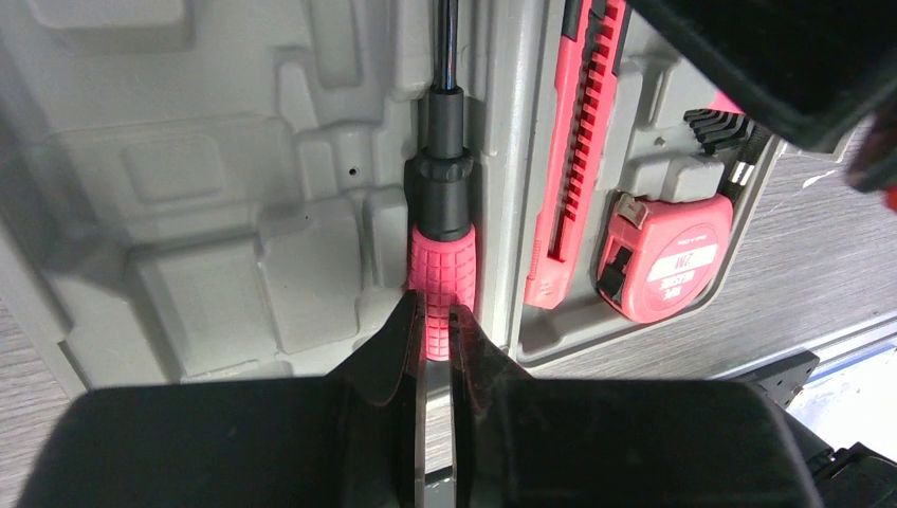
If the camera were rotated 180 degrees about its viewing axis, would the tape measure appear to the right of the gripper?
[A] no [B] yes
[A] no
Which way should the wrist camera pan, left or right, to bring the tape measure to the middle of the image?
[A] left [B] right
[B] right
